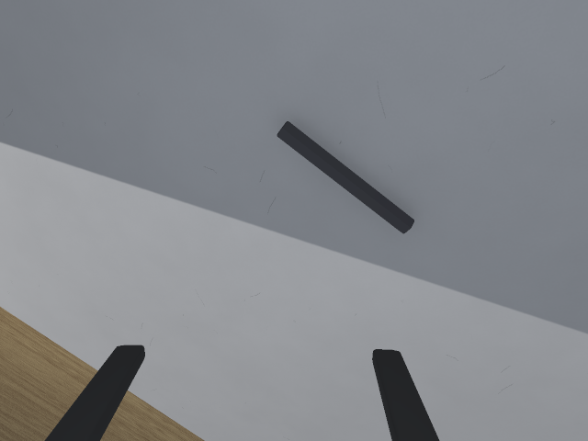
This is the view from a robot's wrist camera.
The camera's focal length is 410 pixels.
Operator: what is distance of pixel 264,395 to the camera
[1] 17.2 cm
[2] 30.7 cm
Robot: [2] 30.7 cm
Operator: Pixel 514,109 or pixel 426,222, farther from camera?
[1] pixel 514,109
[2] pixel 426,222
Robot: [2] pixel 426,222
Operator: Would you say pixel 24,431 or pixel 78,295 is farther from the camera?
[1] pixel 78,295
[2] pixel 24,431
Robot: [2] pixel 24,431
